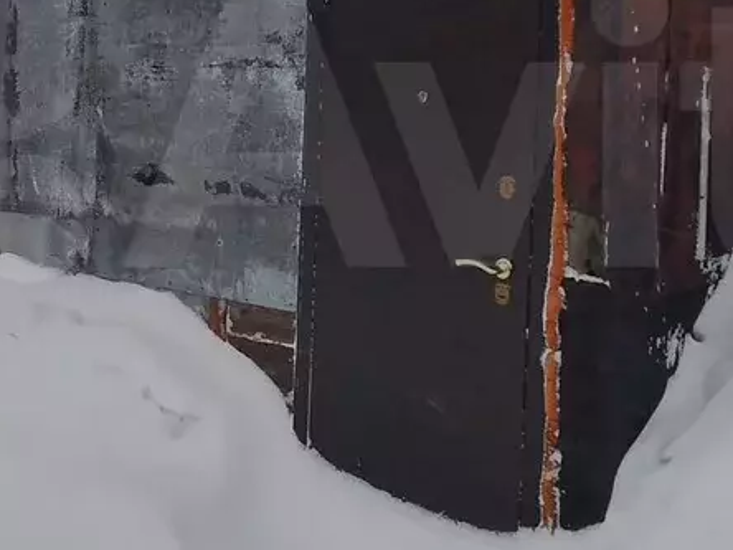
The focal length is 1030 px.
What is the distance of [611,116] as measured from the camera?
11.6ft

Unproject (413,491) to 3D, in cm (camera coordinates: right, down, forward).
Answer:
(18, 81, 403)

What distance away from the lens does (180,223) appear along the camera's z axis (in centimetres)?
476

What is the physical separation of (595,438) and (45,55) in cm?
334

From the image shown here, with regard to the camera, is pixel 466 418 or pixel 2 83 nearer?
pixel 466 418

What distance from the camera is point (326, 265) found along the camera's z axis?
4.22m

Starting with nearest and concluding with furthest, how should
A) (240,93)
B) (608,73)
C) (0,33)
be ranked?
(608,73) → (240,93) → (0,33)

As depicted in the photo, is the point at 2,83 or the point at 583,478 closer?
the point at 583,478

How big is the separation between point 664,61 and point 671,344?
1055mm

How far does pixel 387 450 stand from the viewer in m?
4.09

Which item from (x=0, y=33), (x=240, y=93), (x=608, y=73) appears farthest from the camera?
(x=0, y=33)

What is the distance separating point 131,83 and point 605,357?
2573mm

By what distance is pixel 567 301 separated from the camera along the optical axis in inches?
142

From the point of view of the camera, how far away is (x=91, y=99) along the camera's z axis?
16.6ft

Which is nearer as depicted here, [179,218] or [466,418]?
[466,418]

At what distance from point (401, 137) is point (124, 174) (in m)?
1.67

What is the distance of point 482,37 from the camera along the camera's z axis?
3.63 meters

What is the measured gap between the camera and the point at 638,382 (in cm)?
379

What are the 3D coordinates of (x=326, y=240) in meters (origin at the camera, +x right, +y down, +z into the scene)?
(-0.16, -0.14, 4.20)

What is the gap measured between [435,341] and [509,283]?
40 cm

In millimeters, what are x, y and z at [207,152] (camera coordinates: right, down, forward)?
(-711, -546, 4610)

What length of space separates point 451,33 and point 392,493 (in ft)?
5.77

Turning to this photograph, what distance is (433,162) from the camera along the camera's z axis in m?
3.84
